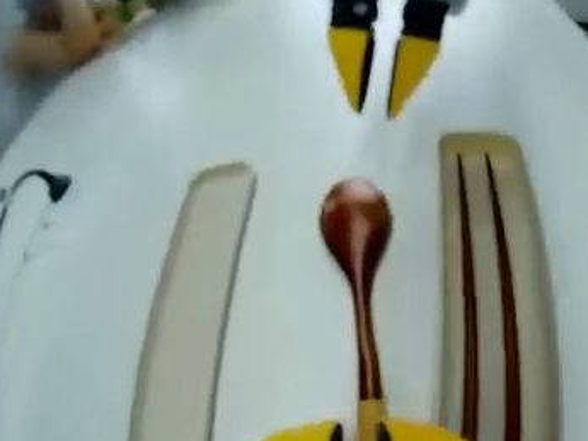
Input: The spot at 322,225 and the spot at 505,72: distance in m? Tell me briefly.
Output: 0.212 meters or so.
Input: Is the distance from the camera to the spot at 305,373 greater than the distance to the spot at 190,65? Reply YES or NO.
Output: NO
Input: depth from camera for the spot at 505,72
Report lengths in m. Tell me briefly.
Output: Depth: 0.244 meters.
